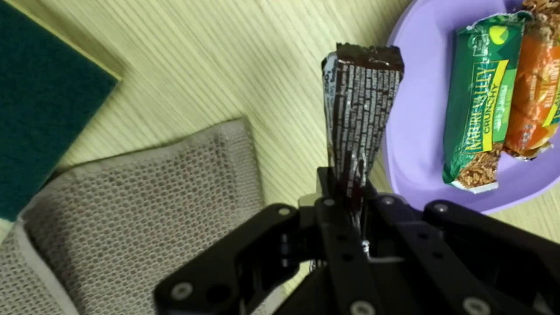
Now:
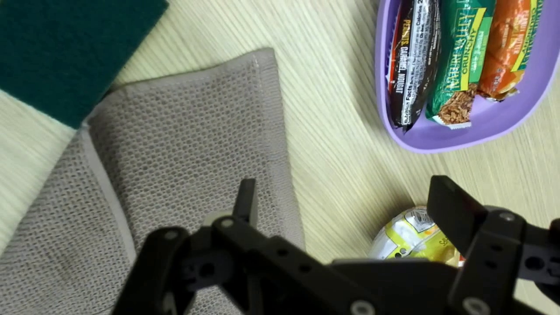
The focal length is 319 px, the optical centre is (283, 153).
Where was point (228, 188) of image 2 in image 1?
hidden
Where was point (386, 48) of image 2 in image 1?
hidden
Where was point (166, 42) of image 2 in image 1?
[120, 118]
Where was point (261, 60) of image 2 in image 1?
[231, 133]
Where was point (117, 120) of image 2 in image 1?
[65, 205]
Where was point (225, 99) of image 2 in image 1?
[191, 175]
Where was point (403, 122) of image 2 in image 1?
hidden
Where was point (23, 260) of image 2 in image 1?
out of view
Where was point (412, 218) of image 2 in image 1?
hidden
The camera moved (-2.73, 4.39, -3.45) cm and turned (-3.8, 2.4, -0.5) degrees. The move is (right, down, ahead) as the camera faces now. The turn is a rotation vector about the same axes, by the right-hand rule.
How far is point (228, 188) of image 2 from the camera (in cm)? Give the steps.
Match in image 1: hidden, so can't triangulate
Depth by eye ~ 28.7 cm
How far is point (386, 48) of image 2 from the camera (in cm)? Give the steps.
Match in image 1: hidden, so can't triangulate
Depth by eye ~ 26.7 cm
